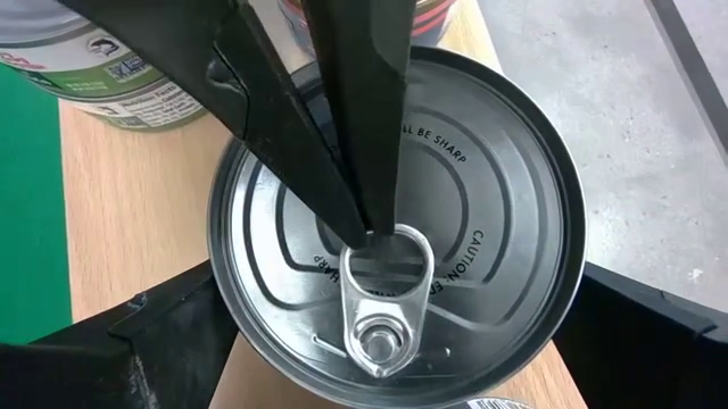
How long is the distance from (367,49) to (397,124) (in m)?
0.02

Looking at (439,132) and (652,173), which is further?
(652,173)

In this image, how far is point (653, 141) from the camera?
1.13m

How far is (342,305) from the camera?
84 mm

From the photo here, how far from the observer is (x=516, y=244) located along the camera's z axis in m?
0.09

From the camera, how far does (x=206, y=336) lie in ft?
0.26

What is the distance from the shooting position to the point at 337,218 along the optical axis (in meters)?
0.09

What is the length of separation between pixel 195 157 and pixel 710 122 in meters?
1.53

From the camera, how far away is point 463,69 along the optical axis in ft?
0.30

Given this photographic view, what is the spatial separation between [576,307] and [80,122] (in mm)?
206

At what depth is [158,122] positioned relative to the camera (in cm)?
15.1

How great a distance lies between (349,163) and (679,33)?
5.341ft

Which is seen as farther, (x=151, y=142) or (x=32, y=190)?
(x=32, y=190)

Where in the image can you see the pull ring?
(419, 305)

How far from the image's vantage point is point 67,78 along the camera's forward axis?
11.7 cm

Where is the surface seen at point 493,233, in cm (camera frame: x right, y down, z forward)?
(3.0, 0.7, 8.6)

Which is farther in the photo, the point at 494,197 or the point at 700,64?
the point at 700,64

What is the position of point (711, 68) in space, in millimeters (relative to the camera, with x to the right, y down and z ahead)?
(1114, -439, 1174)
